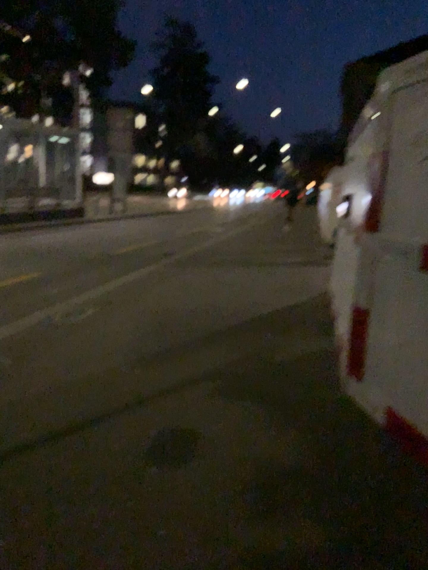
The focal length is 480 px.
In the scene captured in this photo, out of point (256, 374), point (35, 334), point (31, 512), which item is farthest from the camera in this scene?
point (35, 334)

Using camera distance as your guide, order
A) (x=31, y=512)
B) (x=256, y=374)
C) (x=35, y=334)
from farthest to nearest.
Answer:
1. (x=35, y=334)
2. (x=256, y=374)
3. (x=31, y=512)

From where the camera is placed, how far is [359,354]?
10.8 ft

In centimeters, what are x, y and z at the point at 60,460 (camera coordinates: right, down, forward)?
(-75, 89, 235)

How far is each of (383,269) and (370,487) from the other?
1291 millimetres

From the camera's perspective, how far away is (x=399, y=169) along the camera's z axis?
2.85 meters

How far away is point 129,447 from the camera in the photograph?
249cm

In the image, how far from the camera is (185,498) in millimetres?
2105

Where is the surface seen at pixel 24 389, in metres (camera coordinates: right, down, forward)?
(-1.23, 0.73, 3.13)

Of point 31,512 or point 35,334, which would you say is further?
point 35,334

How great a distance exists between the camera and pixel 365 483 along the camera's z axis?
89.5 inches

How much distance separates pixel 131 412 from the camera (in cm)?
289

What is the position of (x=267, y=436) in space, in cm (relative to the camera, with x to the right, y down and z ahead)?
(30, 89, 269)

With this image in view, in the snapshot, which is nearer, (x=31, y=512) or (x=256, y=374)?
(x=31, y=512)

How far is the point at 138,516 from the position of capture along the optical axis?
1.98 m

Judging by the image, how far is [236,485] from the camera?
2223 millimetres

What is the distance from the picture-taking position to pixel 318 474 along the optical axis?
2338 millimetres

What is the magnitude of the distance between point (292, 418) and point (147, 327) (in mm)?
2109

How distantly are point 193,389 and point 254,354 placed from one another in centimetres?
92

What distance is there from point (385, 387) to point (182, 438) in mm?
1262

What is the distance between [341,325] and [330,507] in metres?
2.45

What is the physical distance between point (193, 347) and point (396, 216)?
80.5 inches
